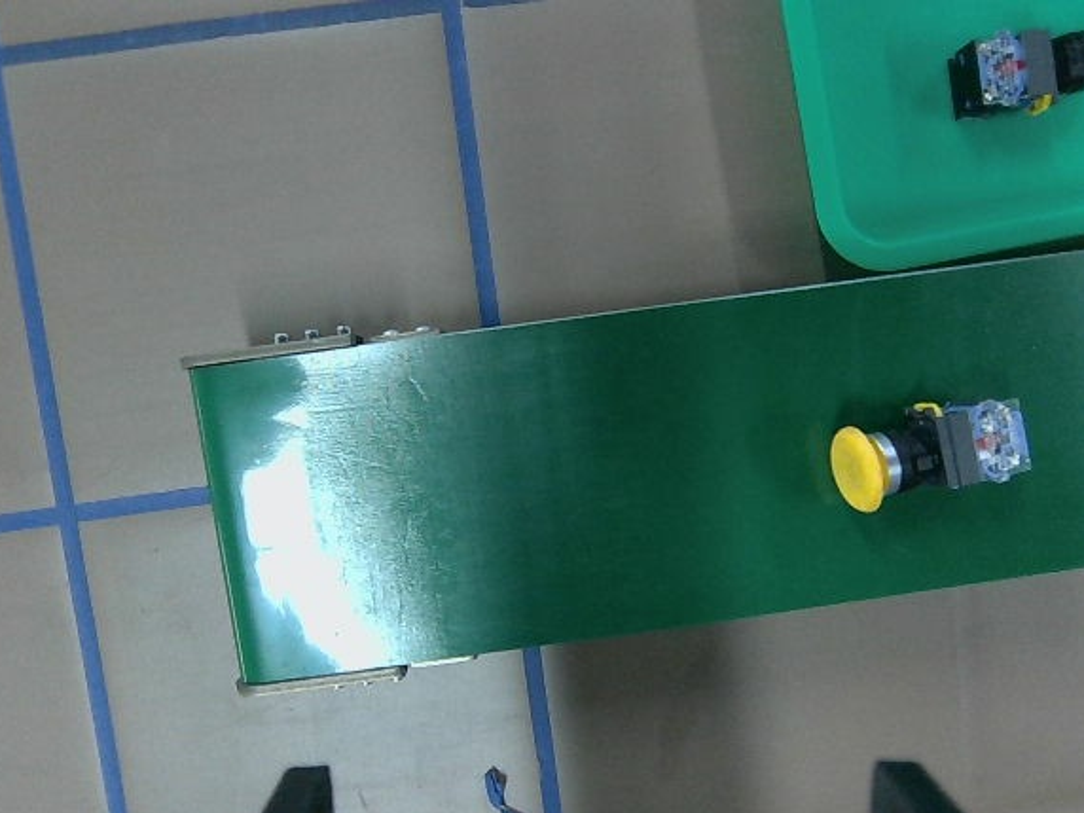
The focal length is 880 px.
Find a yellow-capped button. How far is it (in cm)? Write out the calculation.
Location: (859, 463)
Opposite edges: (846, 427), (873, 510)
Size in pixels = √((873 - 846)² + (510 - 427)²) = 87 px
Real size ≈ 3.8 cm
Distance = focal length × real size / size in pixels = 880 × 3.8 / 87 = 38.4 cm
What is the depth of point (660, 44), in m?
0.458
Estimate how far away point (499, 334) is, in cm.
39.4
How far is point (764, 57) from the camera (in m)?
0.460
